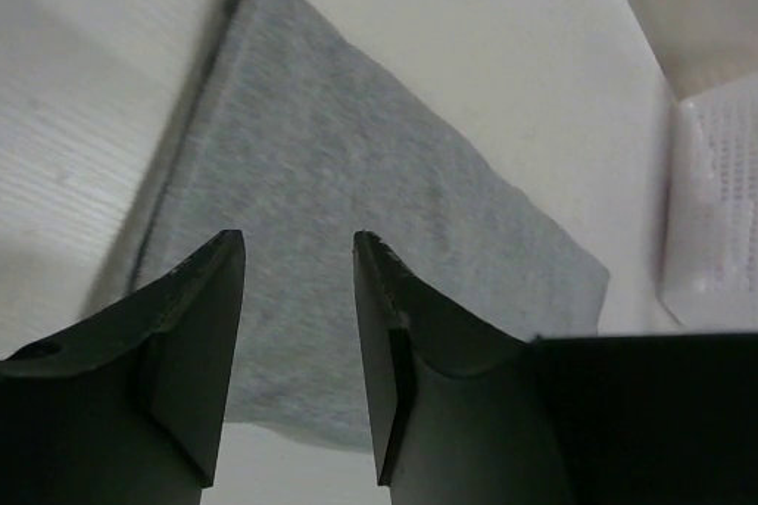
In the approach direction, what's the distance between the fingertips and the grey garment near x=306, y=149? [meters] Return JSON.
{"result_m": 0.103}
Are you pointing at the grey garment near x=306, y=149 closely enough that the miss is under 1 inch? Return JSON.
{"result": false}
